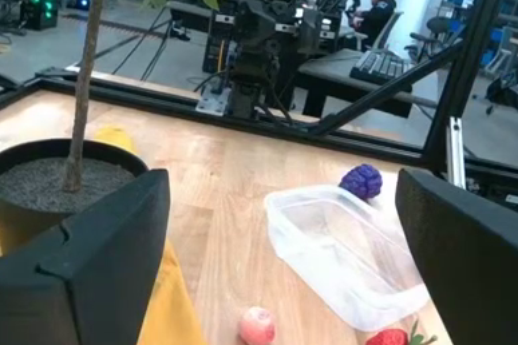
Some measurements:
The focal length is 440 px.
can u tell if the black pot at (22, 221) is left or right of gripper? left
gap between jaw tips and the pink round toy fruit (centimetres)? 26.3 cm
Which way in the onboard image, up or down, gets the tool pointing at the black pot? down
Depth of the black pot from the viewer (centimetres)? 28.2 cm
